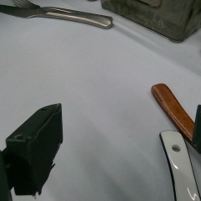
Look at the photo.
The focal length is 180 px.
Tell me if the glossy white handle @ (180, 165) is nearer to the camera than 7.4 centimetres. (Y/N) N
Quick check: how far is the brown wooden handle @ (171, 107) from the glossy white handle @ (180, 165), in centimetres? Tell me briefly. The distance is about 5.2 centimetres.
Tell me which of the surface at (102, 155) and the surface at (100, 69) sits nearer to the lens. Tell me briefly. The surface at (102, 155) sits closer.
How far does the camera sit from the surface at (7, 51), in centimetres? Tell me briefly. Its depth is about 23.7 centimetres.
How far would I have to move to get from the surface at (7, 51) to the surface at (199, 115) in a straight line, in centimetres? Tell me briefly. approx 23.6 centimetres
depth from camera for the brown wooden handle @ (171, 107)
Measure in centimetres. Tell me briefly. Roughly 15.2 centimetres from the viewpoint.
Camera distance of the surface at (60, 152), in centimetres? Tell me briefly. Estimated at 14.2 centimetres.
